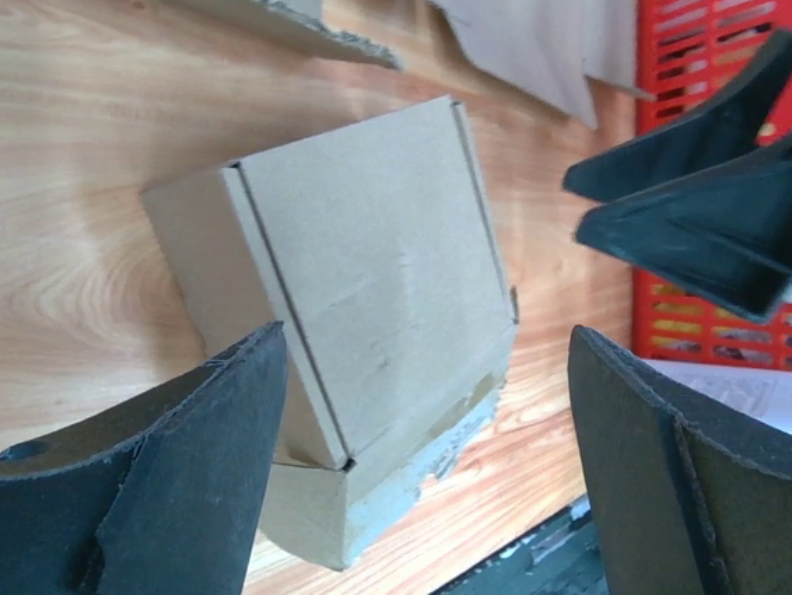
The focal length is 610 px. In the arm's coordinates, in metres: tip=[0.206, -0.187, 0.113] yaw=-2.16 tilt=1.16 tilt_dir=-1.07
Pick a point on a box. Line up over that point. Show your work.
Box: at (328, 237)
Going straight down, the gripper lands at: (301, 327)
Gap right in the picture ≈ 0.010 m
Gap up in the picture ≈ 0.028 m
Picture right, in the arm's axes = (cos(yaw), sin(yaw)) = (cos(-2.16), sin(-2.16)) = (-0.556, -0.831)
Picture up, in the arm's axes = (-sin(yaw), cos(yaw)) = (0.831, -0.556)
Move = gap right × picture right + gap up × picture up = 0.010 × (-0.556, -0.831) + 0.028 × (0.831, -0.556) = (0.018, -0.024) m
Target = tip + move = (0.206, -0.187) + (0.018, -0.024) = (0.224, -0.211) m
Length of the move = √(0.018² + (-0.024)²) = 0.030 m
Lined up before the move (within 0.02 m)? 0.030 ≥ 0.02, so no
